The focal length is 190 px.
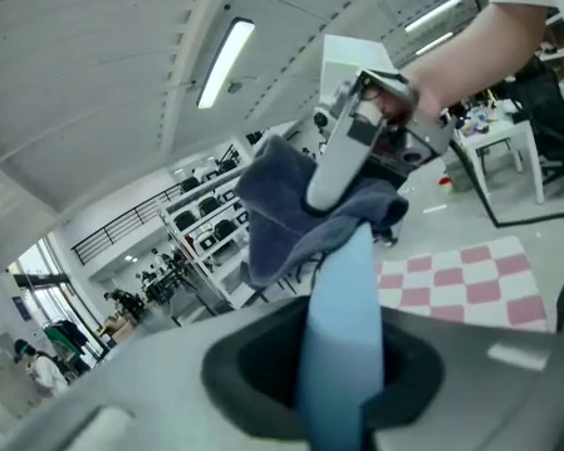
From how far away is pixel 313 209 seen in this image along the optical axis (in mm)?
139

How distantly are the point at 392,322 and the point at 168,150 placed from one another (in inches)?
139.91

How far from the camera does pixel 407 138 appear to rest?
0.138m

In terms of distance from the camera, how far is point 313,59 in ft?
8.406

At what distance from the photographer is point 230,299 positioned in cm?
254.3

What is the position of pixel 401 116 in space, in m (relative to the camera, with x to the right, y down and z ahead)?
(0.107, -0.099, 0.134)

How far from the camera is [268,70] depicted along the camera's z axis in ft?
8.162

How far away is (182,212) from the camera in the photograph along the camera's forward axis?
2.585 metres

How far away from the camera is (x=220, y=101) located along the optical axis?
2615 millimetres

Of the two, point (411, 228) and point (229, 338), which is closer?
point (229, 338)

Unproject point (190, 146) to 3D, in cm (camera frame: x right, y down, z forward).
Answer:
(-172.0, -140.9, 319.5)

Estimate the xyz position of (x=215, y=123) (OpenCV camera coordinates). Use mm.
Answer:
(-1281, -1847, 3178)

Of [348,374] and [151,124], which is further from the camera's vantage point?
[151,124]

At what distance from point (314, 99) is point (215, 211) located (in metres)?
3.596

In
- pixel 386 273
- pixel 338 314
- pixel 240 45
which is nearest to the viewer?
pixel 338 314

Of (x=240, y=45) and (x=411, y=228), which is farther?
(x=411, y=228)

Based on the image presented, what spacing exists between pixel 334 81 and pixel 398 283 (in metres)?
0.612

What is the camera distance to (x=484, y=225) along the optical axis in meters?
1.287

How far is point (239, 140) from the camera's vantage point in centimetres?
366.5

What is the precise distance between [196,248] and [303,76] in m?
3.527

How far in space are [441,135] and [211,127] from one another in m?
3.842

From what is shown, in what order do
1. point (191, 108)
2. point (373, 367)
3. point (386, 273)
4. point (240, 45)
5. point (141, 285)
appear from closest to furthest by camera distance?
point (373, 367), point (386, 273), point (240, 45), point (191, 108), point (141, 285)

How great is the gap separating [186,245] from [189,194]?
2.352 ft
